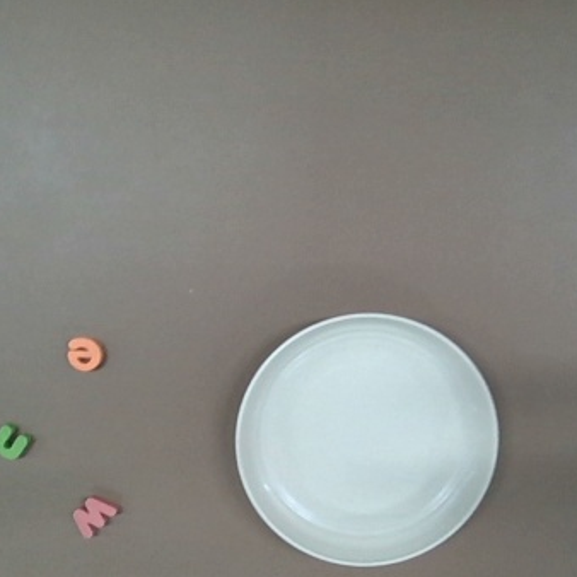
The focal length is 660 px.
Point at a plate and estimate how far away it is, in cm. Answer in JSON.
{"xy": [366, 431], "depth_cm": 51.7}
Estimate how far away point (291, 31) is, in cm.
46.9
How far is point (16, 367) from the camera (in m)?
0.512
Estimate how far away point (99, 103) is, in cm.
47.7
